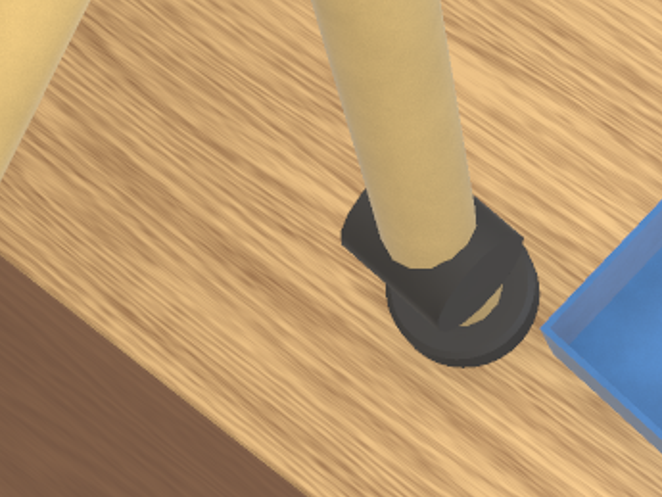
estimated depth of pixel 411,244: 3.7 feet.
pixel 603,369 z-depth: 4.3 feet.
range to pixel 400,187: 3.5 feet.
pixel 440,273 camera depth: 3.8 feet.
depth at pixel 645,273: 4.3 feet.
